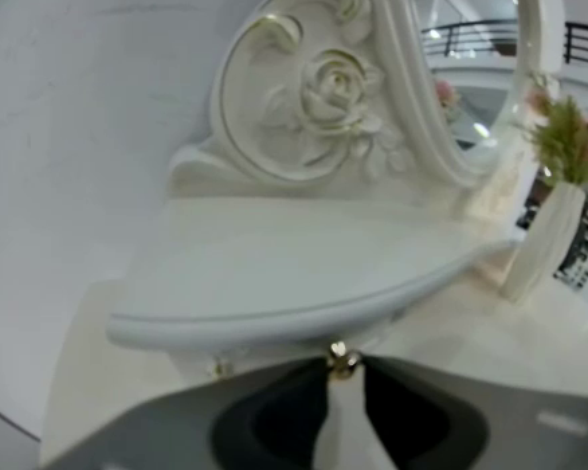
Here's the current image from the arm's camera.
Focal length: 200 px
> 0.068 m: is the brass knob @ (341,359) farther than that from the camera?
yes
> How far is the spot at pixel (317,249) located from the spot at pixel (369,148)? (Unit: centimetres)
13.9 cm
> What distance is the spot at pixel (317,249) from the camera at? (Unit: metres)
0.107 m
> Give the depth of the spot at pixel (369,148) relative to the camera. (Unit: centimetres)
18.7 cm
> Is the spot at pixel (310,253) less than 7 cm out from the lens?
no
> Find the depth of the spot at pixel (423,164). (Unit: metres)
0.219 m
